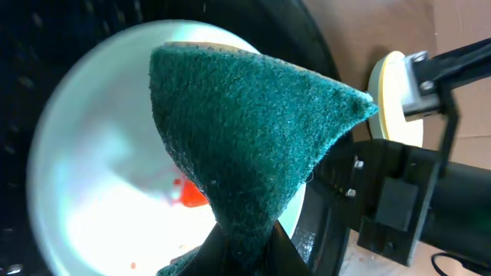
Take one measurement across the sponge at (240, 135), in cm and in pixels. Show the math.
Real span ≈ 5.9 cm
Edges: (149, 69), (305, 182)
Span in pixels = √((305 - 149)² + (182 - 69)²) = 193 px
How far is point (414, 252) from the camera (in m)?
0.132
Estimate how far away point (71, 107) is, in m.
0.130
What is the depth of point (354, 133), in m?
0.335
